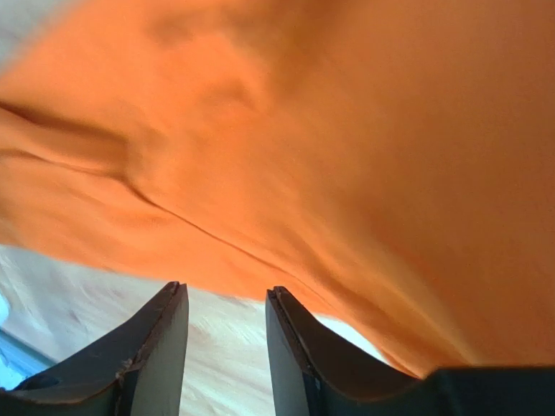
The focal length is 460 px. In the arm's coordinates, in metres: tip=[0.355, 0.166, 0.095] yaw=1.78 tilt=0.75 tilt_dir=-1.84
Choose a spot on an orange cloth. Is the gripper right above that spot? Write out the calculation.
Orange cloth: at (395, 147)
Where the gripper would land: (331, 208)
Error right in the picture ≈ 0.022 m
Error up in the picture ≈ 0.033 m
Picture right, in the arm's axes = (cos(yaw), sin(yaw)) = (cos(1.78), sin(1.78)) = (-0.208, 0.978)
Picture up, in the arm's axes = (-sin(yaw), cos(yaw)) = (-0.978, -0.208)
Move = error right × picture right + error up × picture up = 0.022 × (-0.208, 0.978) + 0.033 × (-0.978, -0.208) = (-0.037, 0.015) m
New position = tip + move = (0.355, 0.166) + (-0.037, 0.015) = (0.318, 0.181) m
Distance to move = √((-0.037)² + 0.015²) = 0.040 m
Lined up (within 0.02 m)? 0.040 ≥ 0.02, so no
